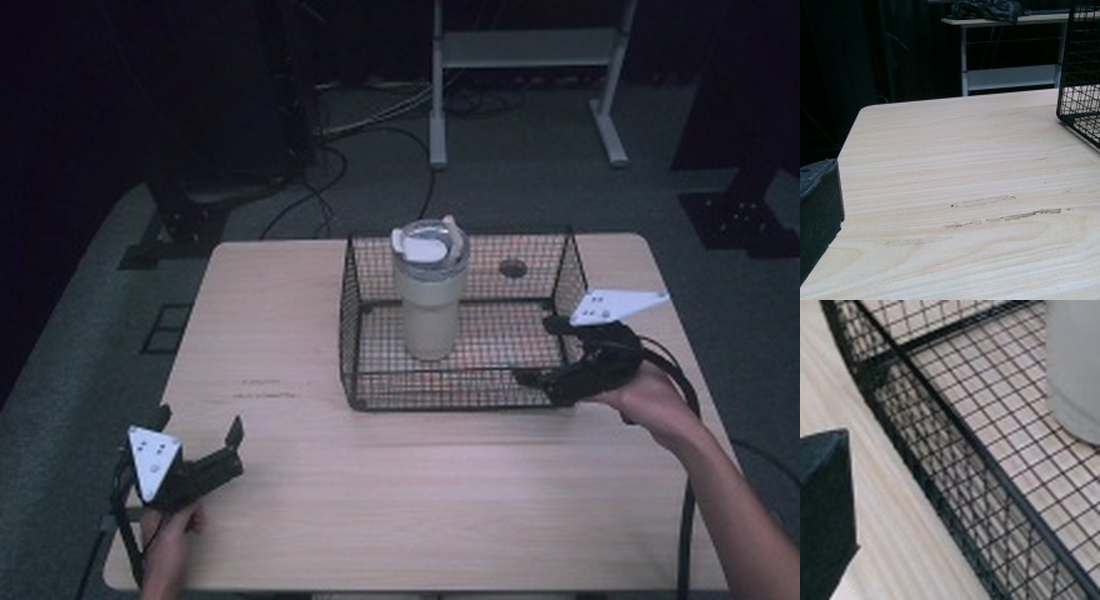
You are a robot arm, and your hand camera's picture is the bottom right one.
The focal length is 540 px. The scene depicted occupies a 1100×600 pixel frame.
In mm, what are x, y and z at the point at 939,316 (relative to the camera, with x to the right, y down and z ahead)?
(-7, -97, 386)

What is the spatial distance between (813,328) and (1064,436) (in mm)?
201

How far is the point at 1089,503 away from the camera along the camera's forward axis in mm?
271

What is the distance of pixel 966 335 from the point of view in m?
0.367

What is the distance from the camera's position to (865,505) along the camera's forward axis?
0.958 ft

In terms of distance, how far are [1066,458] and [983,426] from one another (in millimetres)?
53

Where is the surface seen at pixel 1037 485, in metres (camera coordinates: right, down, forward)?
(0.047, 0.019, 0.284)

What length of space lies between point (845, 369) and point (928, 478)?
11.4 centimetres

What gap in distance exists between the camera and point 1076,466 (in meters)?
0.288

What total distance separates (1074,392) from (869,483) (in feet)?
0.395

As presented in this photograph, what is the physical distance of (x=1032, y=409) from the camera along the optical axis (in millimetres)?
318

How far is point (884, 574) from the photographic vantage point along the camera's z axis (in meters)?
0.266

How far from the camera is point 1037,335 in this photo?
1.189ft

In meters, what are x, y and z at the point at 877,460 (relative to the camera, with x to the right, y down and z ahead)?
(-0.039, 0.006, 0.309)

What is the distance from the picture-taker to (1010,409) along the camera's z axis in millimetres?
319

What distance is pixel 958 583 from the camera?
10.16 inches
